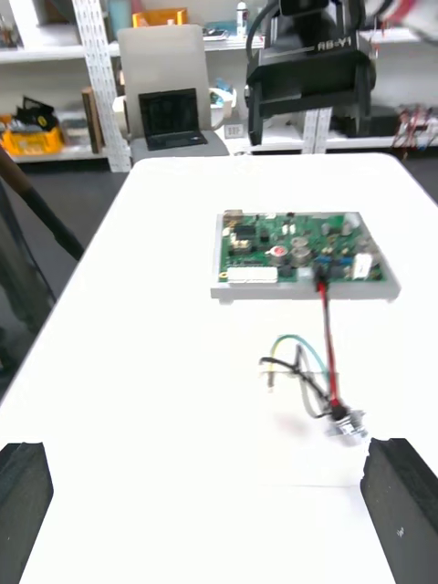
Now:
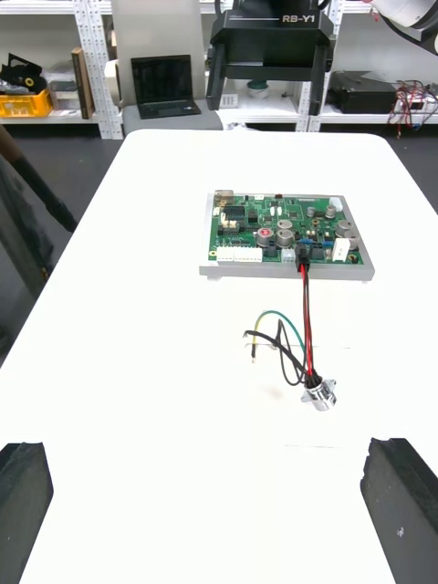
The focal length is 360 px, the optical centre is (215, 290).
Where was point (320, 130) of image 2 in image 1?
[327, 154]
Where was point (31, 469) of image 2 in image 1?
on the gripper
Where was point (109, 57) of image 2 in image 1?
[118, 95]
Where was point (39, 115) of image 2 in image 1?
[52, 152]
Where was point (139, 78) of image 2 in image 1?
[146, 112]
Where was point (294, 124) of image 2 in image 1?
[299, 150]
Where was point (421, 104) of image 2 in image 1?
[425, 126]
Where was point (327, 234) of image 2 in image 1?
[345, 251]
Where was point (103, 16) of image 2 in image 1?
[112, 58]
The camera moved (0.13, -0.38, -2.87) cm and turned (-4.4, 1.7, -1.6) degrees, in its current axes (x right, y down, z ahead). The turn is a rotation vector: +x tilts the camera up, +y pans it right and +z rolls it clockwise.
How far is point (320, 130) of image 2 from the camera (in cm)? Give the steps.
Match in image 1: (327, 154)
Lens distortion: small
With the camera's turn undone = (327, 154) rotated by (4.4, -1.7, 1.6) degrees = (323, 126)
Disparity in y = 126 - 130 = -4 px, too small to triangulate
Estimated depth: about 259.9 cm
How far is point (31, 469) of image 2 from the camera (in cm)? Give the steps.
Match in image 1: it moves with the camera, so can't triangulate
Estimated depth: about 8.7 cm
